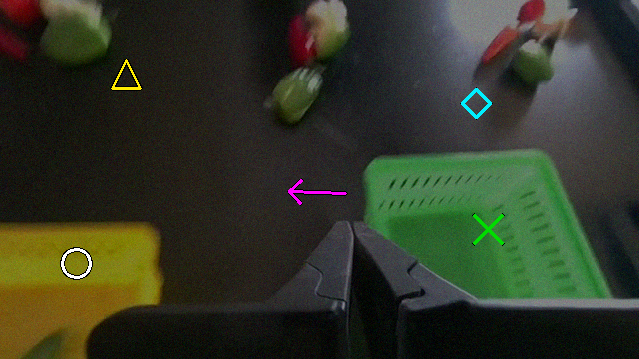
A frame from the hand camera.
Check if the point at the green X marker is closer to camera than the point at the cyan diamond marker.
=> yes
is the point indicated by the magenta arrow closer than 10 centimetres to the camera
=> no
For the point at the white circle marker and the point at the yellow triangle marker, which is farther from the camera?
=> the point at the yellow triangle marker
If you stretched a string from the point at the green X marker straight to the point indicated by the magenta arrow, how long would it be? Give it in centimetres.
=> 14 centimetres
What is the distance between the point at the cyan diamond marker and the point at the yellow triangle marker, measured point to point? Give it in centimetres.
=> 28 centimetres
